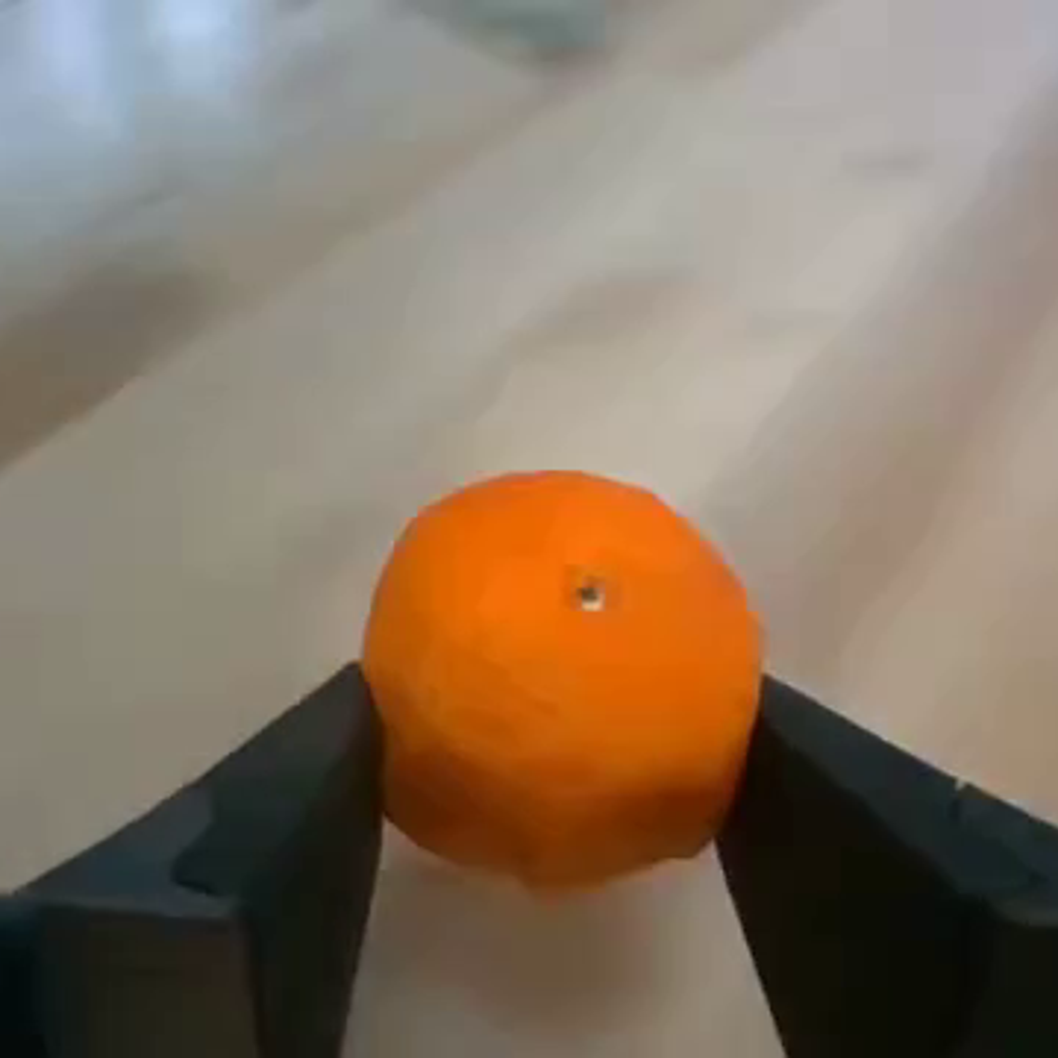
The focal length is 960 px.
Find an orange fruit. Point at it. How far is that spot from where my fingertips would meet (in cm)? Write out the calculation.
Where the fingertips would meet: pixel (559, 704), depth ~ 11.0 cm
Orange fruit: pixel (559, 659), depth ~ 8.4 cm
Ahead = object depth - fingertip depth = 8.4 - 11.0 = -2.6 cm
Right of the fingertips ~ -0.2 cm
Down from the fingertips ~ -0.8 cm
Straight-line distance = sqrt(ahead**2 + right**2 + down**2) = sqrt((-2.6)**2 + (-0.2)**2 + (-0.8)**2) = 2.7 cm
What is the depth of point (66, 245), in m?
0.195
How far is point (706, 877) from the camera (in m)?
0.129
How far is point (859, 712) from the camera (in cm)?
14.5
